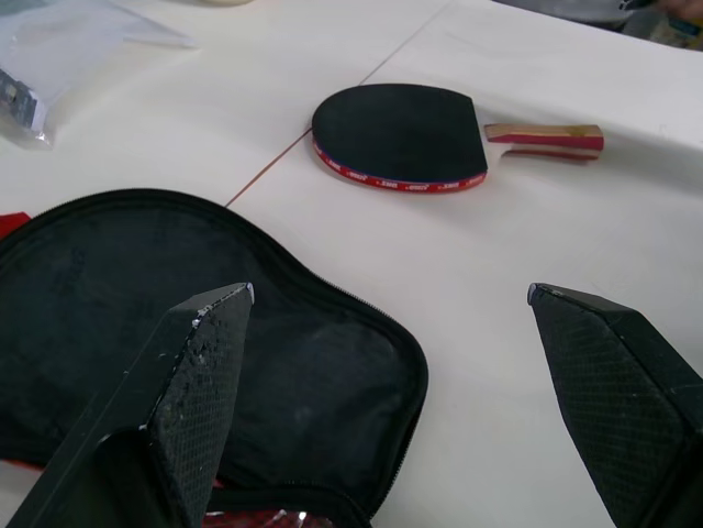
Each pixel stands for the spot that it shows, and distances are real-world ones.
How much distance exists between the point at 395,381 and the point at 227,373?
161mm

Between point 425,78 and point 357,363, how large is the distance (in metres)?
0.35

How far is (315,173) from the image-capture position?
1.133ft

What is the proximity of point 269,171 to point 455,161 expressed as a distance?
0.484ft

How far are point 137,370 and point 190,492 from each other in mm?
21

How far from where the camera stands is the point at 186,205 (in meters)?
0.30

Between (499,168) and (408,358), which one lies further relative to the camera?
(499,168)

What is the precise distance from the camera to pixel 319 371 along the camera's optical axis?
23.4 cm

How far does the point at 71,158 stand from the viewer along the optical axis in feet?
1.10

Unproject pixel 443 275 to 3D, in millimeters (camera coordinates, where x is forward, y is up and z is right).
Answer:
(284, -6, 60)

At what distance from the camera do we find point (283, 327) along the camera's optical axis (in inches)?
9.78

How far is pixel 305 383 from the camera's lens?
0.754 ft

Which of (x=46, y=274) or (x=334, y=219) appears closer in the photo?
(x=46, y=274)

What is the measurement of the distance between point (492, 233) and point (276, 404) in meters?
0.19

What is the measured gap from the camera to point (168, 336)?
7.0cm

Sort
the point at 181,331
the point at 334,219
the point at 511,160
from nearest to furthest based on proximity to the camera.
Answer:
the point at 181,331, the point at 334,219, the point at 511,160

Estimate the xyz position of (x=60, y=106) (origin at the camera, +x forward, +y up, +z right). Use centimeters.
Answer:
(37.1, 13.8, -25.0)

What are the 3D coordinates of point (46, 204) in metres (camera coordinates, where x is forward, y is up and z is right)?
(0.304, 0.044, -0.215)

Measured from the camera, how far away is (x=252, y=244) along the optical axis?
28.1 centimetres

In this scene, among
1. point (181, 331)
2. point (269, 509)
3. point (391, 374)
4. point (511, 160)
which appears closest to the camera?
point (181, 331)

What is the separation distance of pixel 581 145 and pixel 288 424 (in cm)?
32.6

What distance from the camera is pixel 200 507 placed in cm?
7.0

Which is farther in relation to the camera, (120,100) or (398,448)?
(120,100)
